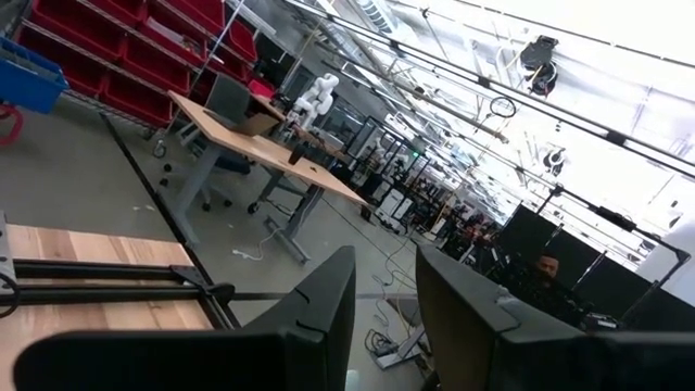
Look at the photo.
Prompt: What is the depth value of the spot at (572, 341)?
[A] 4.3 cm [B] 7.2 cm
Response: A

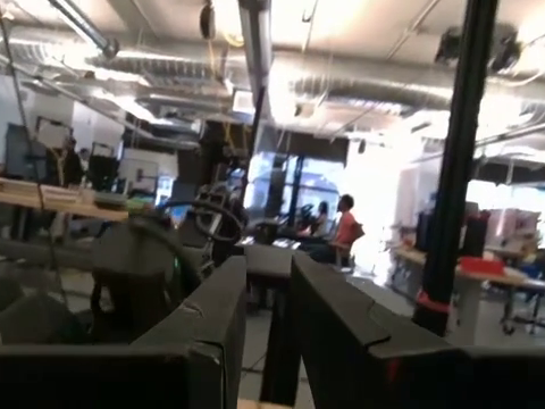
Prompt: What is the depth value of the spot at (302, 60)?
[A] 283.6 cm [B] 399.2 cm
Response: B

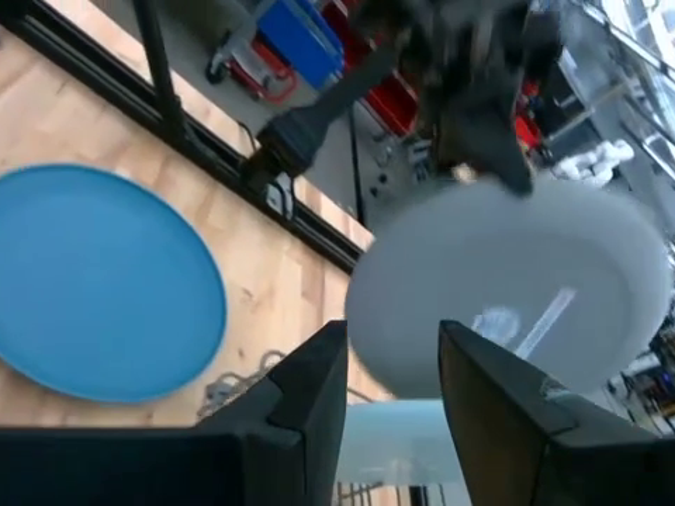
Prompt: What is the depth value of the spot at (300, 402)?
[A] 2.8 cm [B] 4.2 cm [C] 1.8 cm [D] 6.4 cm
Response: D

